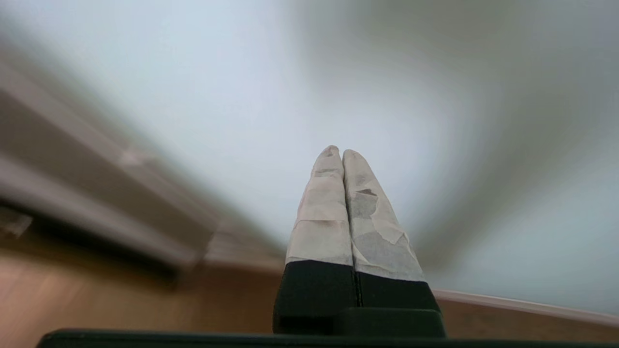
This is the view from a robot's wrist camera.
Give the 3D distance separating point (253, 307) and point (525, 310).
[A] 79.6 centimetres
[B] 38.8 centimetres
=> A
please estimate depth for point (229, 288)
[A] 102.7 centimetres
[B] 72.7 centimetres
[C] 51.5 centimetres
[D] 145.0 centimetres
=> A
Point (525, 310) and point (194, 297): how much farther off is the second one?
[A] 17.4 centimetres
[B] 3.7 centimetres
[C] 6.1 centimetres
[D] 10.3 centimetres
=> A
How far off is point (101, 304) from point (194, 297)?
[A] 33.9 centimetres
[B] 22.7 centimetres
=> A
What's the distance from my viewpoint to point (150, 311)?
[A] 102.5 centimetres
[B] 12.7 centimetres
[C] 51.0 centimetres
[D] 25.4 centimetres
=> A
